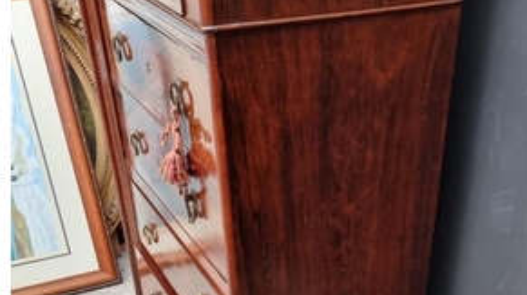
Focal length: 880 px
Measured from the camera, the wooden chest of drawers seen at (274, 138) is 147 cm away.
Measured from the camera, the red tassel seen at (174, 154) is 160 cm away.
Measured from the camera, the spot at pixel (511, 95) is 166 cm away.
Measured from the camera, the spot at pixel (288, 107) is 146 cm away.
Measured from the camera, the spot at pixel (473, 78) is 173 cm away.
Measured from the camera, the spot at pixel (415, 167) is 168 cm away.
